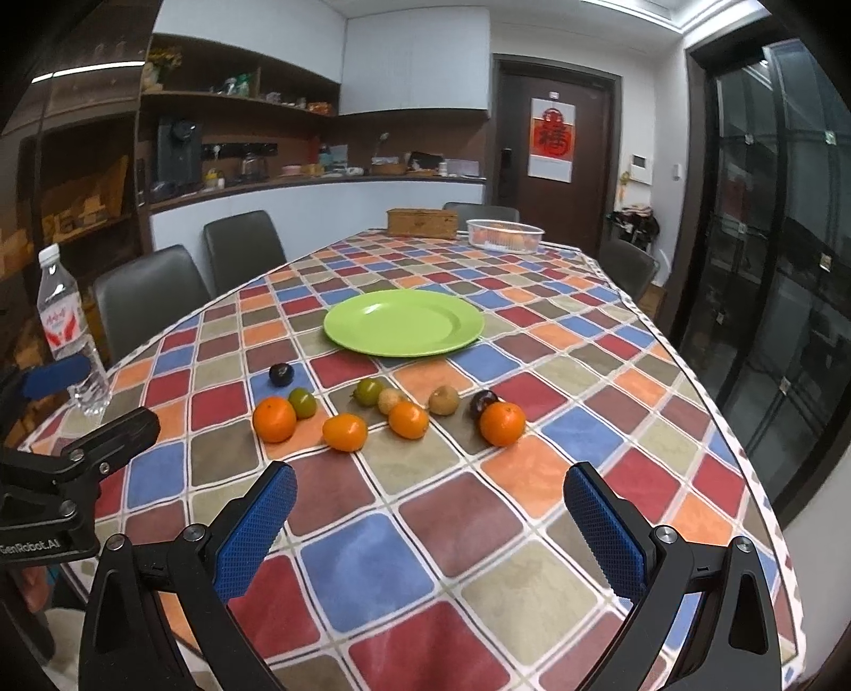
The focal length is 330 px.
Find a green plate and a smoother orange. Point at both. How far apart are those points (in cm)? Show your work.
Green plate: pixel (400, 322), depth ≈ 46.2 cm
Smoother orange: pixel (344, 432), depth ≈ 24.6 cm
Difference across the image ≈ 11.6 cm
Depth difference = 46.2 - 24.6 = 21.6 cm
Straight-line distance = sqrt(difference across the image^2 + depth difference^2) = sqrt(11.6^2 + 21.6^2) = 24.5 cm
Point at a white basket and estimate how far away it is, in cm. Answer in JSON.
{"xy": [498, 236], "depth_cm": 93.7}
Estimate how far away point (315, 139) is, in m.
1.97
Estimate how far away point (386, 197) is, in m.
1.99
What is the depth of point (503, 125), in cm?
194.0
